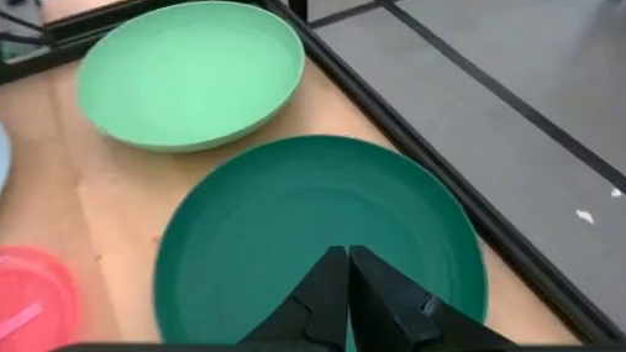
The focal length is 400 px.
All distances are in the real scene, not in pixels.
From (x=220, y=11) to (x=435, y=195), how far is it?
13.54 inches

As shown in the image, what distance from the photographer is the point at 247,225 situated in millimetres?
348

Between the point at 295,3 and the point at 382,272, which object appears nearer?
the point at 382,272

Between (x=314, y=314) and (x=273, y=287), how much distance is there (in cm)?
26.1

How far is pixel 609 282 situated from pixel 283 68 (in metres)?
1.251

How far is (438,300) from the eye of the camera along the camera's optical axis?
73 millimetres

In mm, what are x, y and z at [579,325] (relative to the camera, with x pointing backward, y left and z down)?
(-290, -195, 109)

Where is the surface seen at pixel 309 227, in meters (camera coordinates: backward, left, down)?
(-0.348, 0.004, 0.045)

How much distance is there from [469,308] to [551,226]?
1208 mm

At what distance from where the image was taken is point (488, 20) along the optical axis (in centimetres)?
196.0

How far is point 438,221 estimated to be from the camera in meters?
0.332

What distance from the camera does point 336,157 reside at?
0.377 m

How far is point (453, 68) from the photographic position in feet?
5.767

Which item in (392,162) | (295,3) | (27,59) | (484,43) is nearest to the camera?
(392,162)

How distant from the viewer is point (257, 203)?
14.16 inches

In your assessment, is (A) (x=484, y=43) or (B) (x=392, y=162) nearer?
(B) (x=392, y=162)

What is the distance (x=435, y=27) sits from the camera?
75.81 inches

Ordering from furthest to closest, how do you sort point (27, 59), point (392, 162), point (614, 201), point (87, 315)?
point (614, 201), point (27, 59), point (392, 162), point (87, 315)

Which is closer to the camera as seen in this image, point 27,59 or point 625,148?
point 27,59

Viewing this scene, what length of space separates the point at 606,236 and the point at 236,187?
1.371m

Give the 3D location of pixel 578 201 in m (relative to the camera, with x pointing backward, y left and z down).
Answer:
(-1.351, -0.893, 0.088)

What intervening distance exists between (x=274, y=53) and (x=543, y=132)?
4.639ft

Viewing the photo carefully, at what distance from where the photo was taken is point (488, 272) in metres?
0.324
